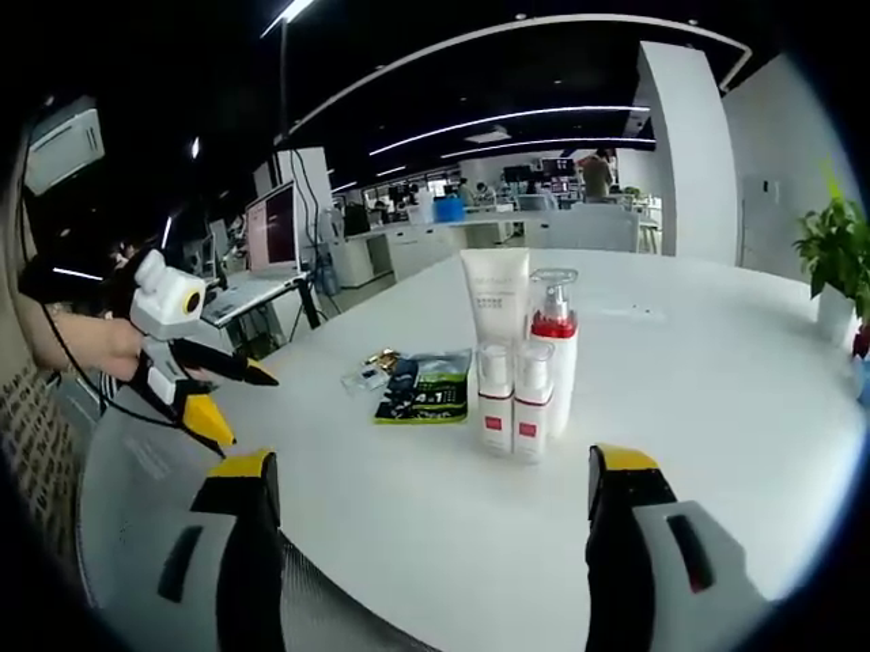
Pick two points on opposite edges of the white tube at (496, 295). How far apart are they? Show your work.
True span ~ 4.9 cm
Edges: (471, 296), (526, 294)
Apparent span = sqrt((526 - 471)**2 + (296 - 294)**2) = 55 px
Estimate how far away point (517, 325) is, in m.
0.24
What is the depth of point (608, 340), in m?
0.40
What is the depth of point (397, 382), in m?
0.40
